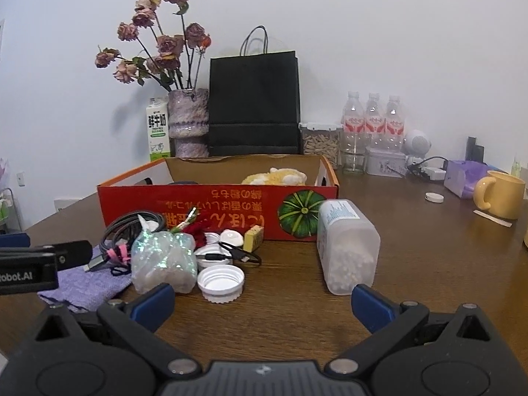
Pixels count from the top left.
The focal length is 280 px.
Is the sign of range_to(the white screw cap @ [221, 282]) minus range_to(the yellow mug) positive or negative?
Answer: Negative.
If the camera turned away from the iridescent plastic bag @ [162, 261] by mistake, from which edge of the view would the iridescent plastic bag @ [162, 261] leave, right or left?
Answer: Left.
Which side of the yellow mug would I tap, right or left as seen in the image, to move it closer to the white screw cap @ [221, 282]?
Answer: Right.
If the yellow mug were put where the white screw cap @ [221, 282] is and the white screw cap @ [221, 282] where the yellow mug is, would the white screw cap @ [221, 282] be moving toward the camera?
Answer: No.
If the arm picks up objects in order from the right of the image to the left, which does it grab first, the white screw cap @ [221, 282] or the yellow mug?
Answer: The yellow mug.
